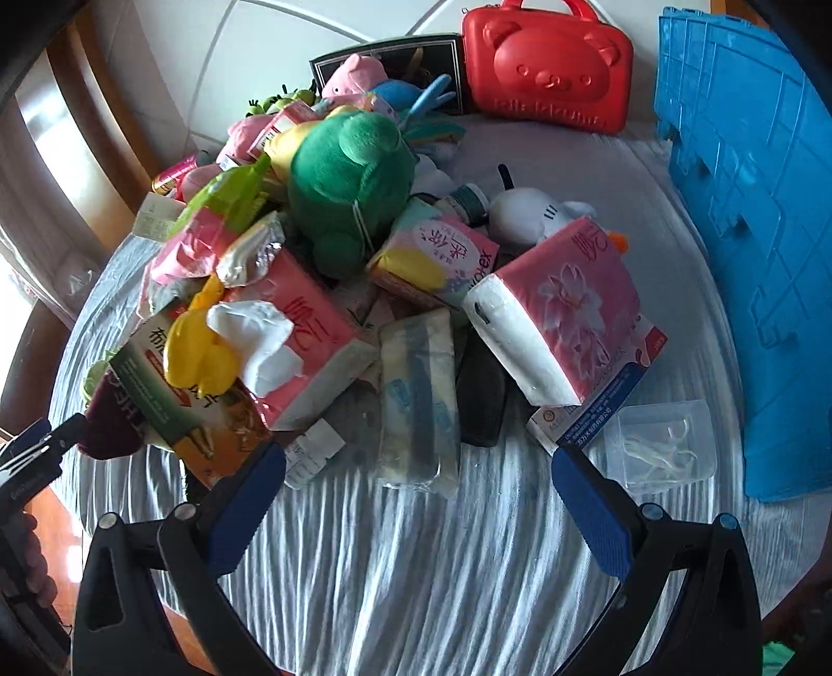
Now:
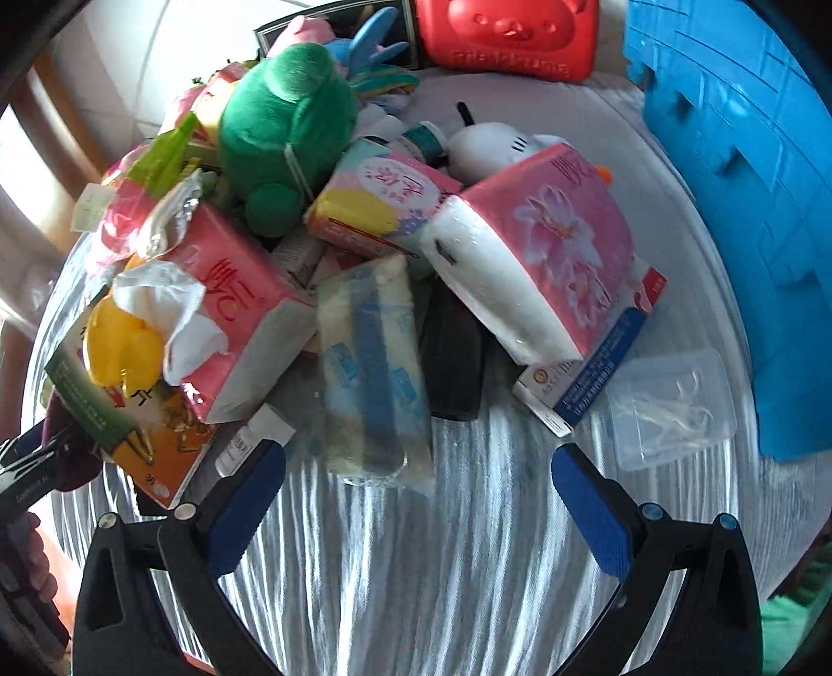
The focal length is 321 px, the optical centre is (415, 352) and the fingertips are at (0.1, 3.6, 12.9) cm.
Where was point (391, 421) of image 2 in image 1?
[431, 441]
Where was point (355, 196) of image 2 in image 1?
[411, 255]
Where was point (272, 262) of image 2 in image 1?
[338, 302]
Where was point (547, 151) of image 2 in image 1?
[572, 225]
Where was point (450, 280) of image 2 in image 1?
[484, 334]
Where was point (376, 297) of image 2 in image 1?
[426, 345]
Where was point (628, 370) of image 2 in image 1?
[624, 415]
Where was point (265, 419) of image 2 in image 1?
[323, 431]
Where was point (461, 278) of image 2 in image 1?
[492, 335]
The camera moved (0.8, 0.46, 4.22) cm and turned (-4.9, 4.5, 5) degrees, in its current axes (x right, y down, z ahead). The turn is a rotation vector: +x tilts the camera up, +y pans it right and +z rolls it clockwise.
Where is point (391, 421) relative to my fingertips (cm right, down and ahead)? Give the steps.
Match in image 1: (431, 441)
Lens distortion: small
Without the rotation = (431, 441) rotated by (4.9, -4.5, -5) degrees = (412, 411)
Shift in x = 412 − 391 = 21 px
Pixels from centre = 412 − 415 = -3 px
Depth = (focal length × move right − pixels from centre × move ahead) ÷ shift = (321 × 0.8 − (-3) × 4.22) ÷ 21 = (256.8 − (-12.66)) ÷ 21 = 269.46 ÷ 21 = 12.8 cm
Right of the camera = (x − centre x) × depth ÷ focal length = (391 − 415) × 12.8 ÷ 321 = -1.0 cm
Down from the camera = (y − centre y) × depth ÷ focal length = (421 − 352) × 12.8 ÷ 321 = 2.8 cm
From the fingertips = (right, down, depth) − fingertips = (-1.0, 2.8, 12.8) − (0.1, 3.6, 12.9) = (-1.1, -0.8, -0.1) cm
Between the fingers? yes
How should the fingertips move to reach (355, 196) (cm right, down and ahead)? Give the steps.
Match in image 1: (411, 255)
Lens distortion: too large to triangulate
Depth ≈ 16.2 cm
Right of the camera ≈ -3.4 cm
Down from the camera ≈ -8.7 cm
From the fingertips = (right, down, depth) − fingertips = (-3.4, -8.7, 16.2) − (0.1, 3.6, 12.9) = (-3.5, -12.3, 3.3) cm
Between the fingers? no
